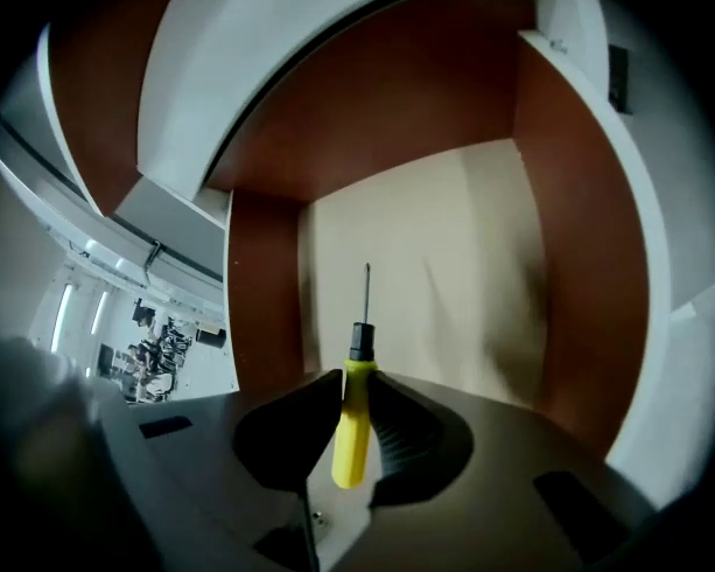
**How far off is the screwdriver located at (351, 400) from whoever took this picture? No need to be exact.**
Approx. 10 centimetres.

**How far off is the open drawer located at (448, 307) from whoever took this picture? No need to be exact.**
Approx. 13 centimetres.

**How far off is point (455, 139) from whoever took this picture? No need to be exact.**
Approx. 11 centimetres.

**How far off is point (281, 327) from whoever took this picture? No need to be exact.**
Approx. 22 centimetres.

